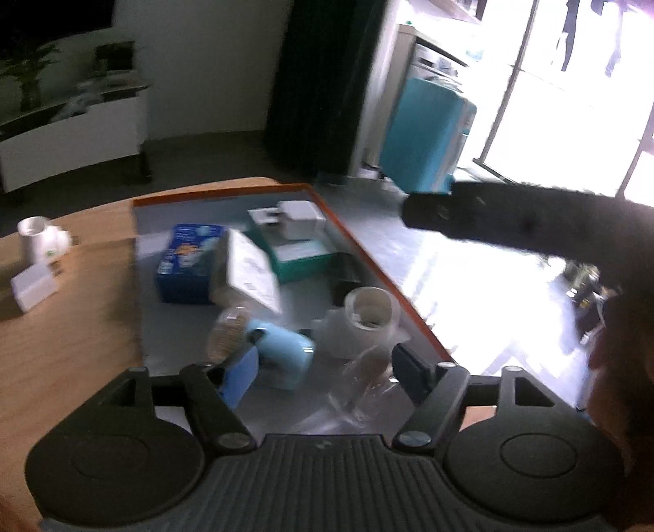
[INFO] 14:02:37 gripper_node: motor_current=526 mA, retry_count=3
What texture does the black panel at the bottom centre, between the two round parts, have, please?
Fine parallel ridges
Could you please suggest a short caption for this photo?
Gripper above a tray of household items
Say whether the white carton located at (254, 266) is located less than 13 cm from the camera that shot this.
no
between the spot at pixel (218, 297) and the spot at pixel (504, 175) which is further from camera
spot at pixel (504, 175)
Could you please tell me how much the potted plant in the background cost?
Can't tell its price from the photo
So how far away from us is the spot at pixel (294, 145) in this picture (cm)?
132
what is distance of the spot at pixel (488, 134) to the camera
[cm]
204
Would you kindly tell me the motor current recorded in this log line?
The recorded motor current is 526 mA.
